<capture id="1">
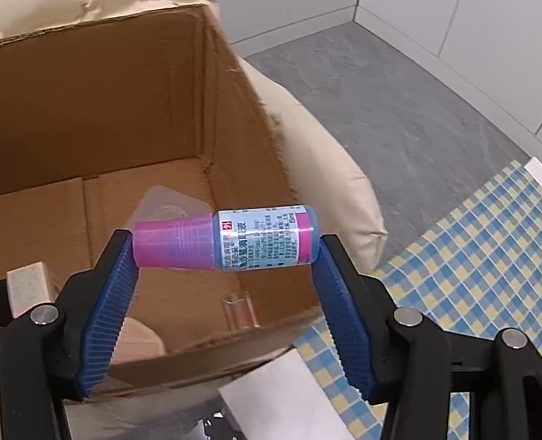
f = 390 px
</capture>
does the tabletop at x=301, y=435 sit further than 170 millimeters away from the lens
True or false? true
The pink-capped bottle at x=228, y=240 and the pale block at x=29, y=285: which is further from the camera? the pale block
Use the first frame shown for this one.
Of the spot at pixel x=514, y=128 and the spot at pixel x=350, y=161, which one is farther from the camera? the spot at pixel x=514, y=128
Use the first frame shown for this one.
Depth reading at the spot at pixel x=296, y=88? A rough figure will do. 1219 millimeters
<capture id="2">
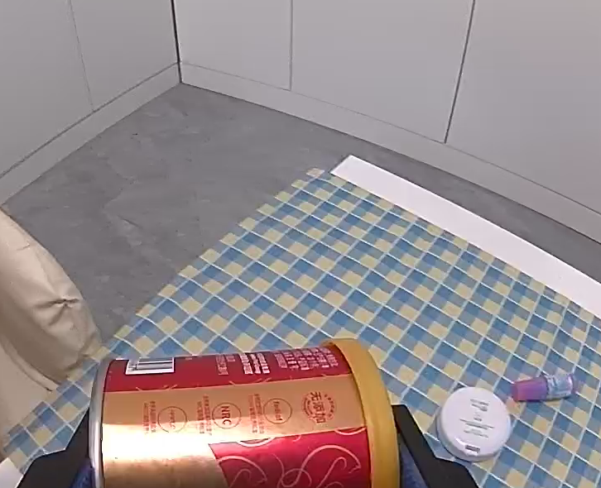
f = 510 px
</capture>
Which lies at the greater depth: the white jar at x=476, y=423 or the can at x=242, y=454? the white jar
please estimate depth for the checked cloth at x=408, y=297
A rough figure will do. 441 millimeters
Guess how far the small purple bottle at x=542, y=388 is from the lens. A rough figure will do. 363 millimeters
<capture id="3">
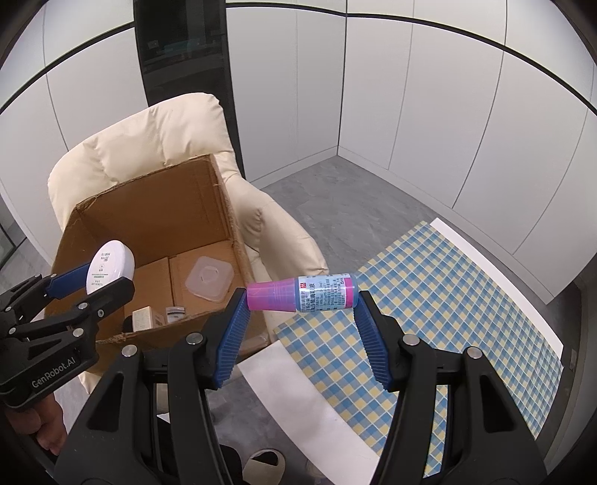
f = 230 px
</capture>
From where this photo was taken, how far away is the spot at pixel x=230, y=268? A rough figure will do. 428 millimeters
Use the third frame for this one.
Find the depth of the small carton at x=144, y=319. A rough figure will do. 312 millimeters
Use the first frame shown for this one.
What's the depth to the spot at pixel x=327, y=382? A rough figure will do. 325 millimeters
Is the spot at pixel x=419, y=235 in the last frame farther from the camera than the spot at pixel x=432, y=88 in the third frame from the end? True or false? false
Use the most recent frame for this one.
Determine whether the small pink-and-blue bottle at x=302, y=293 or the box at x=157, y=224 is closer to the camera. the small pink-and-blue bottle
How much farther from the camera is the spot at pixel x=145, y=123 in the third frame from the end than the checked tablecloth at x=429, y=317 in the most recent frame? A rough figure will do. 59 millimeters
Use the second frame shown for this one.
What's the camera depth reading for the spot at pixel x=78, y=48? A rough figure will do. 1219 millimeters
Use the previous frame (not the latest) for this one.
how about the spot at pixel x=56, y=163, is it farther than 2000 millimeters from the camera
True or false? false
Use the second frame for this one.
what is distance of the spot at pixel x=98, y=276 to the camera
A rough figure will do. 1048 millimeters
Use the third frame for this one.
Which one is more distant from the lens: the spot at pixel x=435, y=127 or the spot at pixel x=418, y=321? the spot at pixel x=435, y=127
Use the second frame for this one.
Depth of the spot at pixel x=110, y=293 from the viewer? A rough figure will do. 1018 millimeters
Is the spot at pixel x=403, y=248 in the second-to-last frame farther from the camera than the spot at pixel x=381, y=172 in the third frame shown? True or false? false
